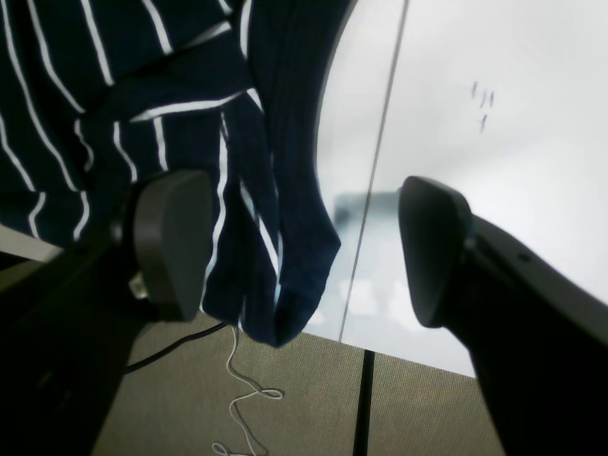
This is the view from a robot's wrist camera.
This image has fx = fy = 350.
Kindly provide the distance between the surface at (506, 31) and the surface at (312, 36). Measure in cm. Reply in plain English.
A straight line from the surface at (506, 31) to the surface at (312, 36) would be 6.8 centimetres long.
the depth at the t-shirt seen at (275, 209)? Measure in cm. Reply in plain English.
The camera sees the t-shirt seen at (275, 209) at a depth of 14.8 centimetres.
